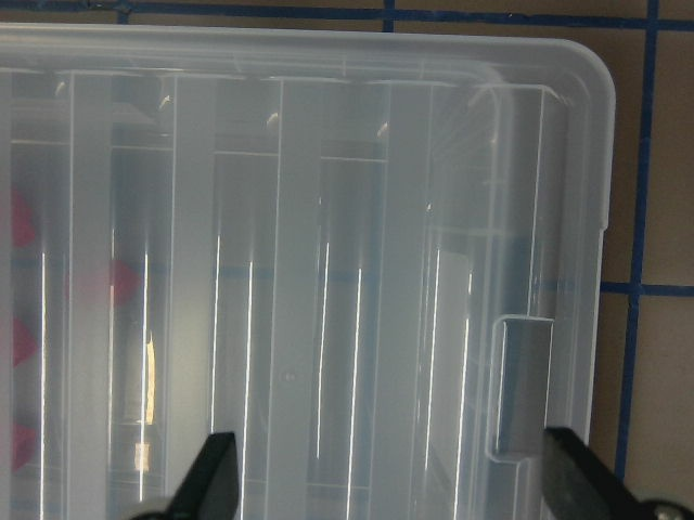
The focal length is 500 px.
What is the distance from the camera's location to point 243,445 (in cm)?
39.6

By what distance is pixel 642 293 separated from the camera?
463mm

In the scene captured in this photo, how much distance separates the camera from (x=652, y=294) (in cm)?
46.3

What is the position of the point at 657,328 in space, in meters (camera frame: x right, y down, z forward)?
(0.285, 0.064, 0.465)

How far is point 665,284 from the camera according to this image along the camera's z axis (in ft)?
1.52

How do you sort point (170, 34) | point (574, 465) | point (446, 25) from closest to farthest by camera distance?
1. point (574, 465)
2. point (170, 34)
3. point (446, 25)

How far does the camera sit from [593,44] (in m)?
0.45

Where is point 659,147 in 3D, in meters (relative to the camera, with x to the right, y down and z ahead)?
(0.281, -0.102, 0.455)

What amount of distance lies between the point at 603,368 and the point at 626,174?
18.0 centimetres

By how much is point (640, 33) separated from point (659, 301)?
0.24 m

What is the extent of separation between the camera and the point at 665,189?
457 millimetres

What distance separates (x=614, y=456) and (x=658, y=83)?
346mm

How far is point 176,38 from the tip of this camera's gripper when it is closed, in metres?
0.25

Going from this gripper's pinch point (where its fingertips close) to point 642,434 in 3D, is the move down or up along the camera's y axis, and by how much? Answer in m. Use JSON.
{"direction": "down", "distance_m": 0.107}

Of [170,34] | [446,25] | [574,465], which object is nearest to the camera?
[574,465]

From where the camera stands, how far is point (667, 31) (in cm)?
44.9

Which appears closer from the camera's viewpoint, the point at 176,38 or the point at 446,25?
the point at 176,38

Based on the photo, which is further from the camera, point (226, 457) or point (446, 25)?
point (446, 25)

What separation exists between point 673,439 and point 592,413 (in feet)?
0.27

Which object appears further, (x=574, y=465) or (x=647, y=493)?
(x=647, y=493)

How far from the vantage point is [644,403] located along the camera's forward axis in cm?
46.9

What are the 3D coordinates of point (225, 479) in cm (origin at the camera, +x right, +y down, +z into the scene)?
(-3.3, 5.8, 13.3)

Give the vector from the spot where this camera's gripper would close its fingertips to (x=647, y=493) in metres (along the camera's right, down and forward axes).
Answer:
(0.271, 0.163, 0.314)

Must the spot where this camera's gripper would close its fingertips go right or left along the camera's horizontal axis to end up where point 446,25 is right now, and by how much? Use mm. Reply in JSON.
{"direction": "right", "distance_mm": 75}

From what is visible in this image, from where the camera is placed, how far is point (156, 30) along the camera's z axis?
28.1 centimetres

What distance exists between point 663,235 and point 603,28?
0.20 metres

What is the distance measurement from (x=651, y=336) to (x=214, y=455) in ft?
1.51
